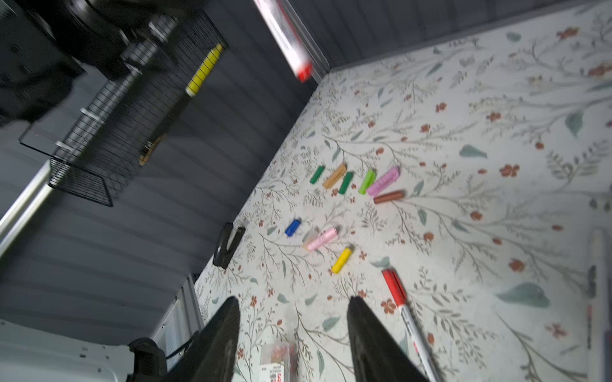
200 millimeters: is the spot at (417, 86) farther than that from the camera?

yes

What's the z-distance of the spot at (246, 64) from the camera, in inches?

23.7 inches

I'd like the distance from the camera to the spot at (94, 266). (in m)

0.516 meters

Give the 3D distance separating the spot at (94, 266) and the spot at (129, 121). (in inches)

13.4 inches

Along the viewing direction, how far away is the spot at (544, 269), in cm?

19.0 centimeters

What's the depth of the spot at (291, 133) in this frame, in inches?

25.1 inches

